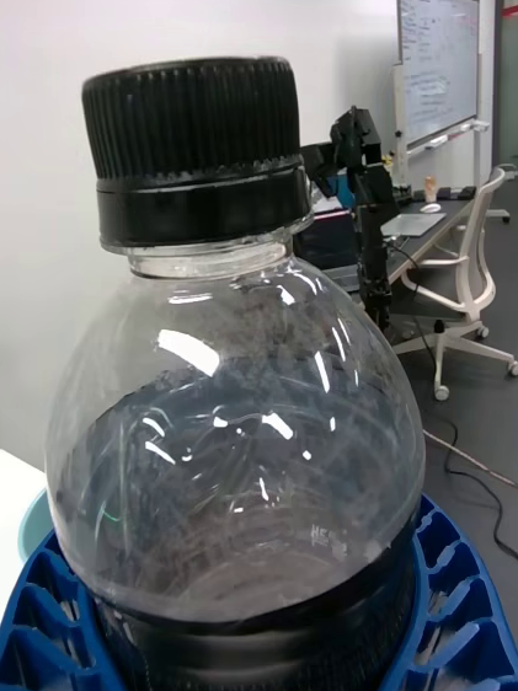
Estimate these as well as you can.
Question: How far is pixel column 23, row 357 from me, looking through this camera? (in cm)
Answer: Pixel column 23, row 357 sits about 151.5 centimeters away.

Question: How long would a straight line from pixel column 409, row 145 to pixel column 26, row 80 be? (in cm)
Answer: Approximately 237.1 centimeters.

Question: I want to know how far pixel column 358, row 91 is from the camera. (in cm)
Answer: 297.1 centimeters.

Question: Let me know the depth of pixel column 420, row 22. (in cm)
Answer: I'd estimate 290.7 centimeters.

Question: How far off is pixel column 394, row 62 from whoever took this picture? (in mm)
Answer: I'd estimate 3329 millimeters.

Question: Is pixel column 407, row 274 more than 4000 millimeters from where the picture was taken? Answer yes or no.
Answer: No

